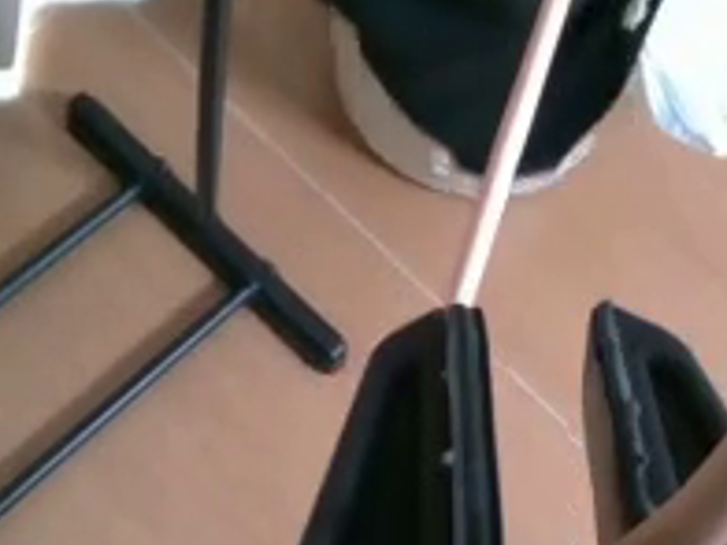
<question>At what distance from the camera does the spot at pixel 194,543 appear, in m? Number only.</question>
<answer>1.164</answer>
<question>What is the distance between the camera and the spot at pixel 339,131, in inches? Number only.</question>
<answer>55.0</answer>
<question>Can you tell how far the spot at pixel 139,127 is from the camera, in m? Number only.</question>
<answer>1.349</answer>
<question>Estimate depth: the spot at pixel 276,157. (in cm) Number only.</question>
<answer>137.3</answer>
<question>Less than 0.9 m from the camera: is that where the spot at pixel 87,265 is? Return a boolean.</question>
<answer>False</answer>
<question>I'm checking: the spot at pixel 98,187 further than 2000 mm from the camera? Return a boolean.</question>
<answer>False</answer>
